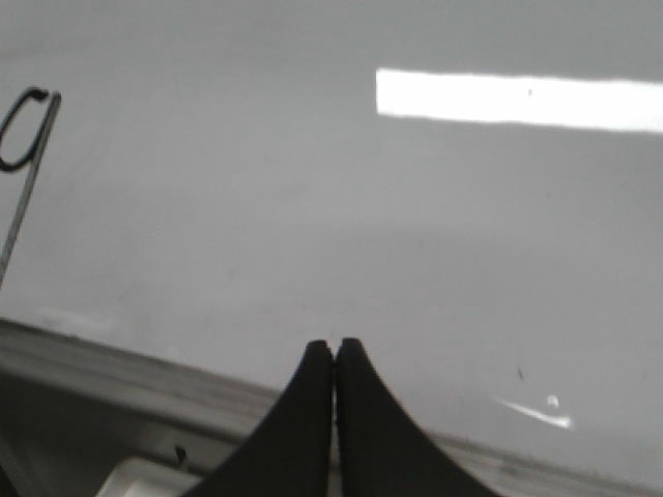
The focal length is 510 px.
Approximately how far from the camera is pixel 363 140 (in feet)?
0.626

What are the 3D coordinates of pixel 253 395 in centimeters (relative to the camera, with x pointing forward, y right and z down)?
(17.7, -2.9, 5.5)

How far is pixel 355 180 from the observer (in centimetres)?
18.9

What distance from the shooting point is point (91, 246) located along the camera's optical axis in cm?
20.7

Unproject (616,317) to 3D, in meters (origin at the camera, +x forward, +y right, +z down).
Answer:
(0.164, 0.090, 0.026)

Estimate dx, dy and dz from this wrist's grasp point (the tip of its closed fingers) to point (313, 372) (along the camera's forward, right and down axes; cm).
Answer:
(-2.2, -0.5, -0.7)

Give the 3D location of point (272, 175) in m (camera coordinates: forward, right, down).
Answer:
(0.196, -0.024, -0.024)

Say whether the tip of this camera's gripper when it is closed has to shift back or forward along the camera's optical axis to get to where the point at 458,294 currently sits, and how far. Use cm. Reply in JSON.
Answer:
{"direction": "forward", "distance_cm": 5.8}

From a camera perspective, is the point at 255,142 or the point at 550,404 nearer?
the point at 550,404

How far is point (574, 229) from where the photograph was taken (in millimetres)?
171

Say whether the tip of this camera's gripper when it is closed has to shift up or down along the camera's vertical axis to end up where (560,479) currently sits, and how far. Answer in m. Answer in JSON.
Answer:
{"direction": "down", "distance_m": 0.041}

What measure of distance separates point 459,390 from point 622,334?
0.178 feet

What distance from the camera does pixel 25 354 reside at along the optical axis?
0.196 meters

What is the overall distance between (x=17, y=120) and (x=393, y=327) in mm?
187

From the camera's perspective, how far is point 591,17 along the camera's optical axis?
0.183 meters

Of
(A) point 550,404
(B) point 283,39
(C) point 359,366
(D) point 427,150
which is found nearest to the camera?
(C) point 359,366

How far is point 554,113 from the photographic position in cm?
17.9

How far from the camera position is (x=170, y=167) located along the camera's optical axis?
205 millimetres

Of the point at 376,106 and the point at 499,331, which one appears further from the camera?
the point at 376,106

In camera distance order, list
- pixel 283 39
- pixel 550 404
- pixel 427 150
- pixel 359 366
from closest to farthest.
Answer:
1. pixel 359 366
2. pixel 550 404
3. pixel 427 150
4. pixel 283 39

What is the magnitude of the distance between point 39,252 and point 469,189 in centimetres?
17.4

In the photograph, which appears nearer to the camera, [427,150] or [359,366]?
[359,366]

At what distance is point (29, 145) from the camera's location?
22.2 centimetres

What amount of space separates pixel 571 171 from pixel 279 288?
0.111m

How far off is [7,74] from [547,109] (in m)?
0.230

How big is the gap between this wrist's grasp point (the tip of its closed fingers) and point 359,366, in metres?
0.022

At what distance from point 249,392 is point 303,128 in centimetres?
10.0
